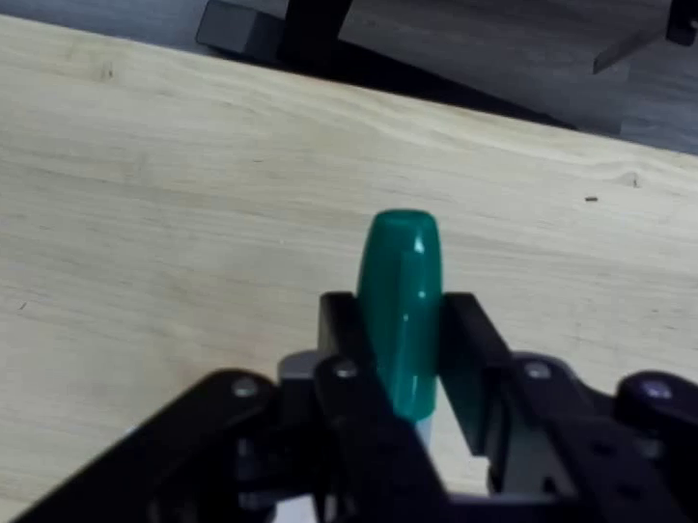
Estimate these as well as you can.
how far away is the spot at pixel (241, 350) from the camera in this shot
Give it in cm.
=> It's about 35.7 cm away.
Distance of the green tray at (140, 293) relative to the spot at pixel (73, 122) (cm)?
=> I can't answer that: there isn't a green tray in the photo.
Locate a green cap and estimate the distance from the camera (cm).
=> (402, 298), 16.9 cm
